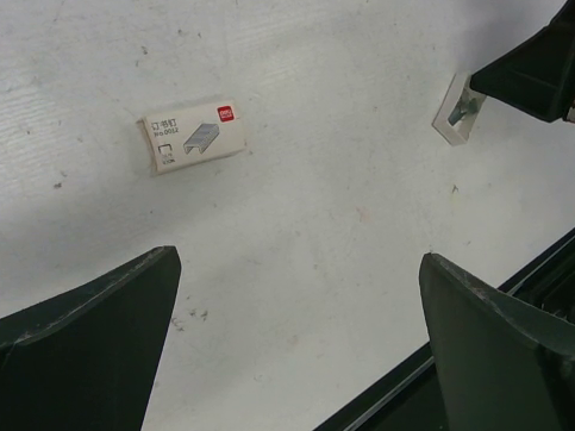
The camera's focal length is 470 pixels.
Please compute the straight-line distance between the surface at (499, 243) and the surface at (450, 175). Report lengths in mm. Tell me briefly. Answer: Roughly 91 mm in a straight line.
Where along the depth axis is the surface at (499, 243), counting from the camera in mm? Tell me briefly. Answer: Estimated at 418 mm.
quick q: the surface at (51, 274) farther from cam than the surface at (87, 308)? Answer: Yes.
